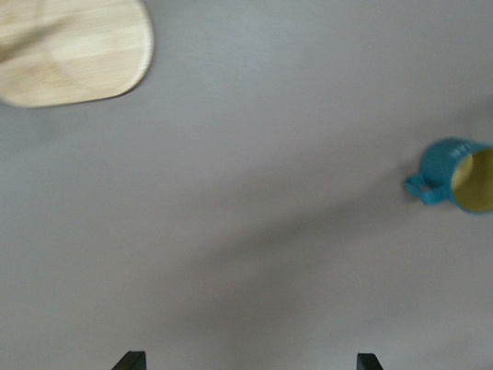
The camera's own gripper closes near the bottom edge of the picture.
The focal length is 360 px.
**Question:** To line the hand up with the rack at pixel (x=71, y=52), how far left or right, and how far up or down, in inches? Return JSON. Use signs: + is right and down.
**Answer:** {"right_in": -9.2, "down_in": -9.6}

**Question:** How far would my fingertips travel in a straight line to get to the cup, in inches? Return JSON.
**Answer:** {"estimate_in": 16.8}

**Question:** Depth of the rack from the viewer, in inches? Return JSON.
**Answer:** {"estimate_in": 16.6}

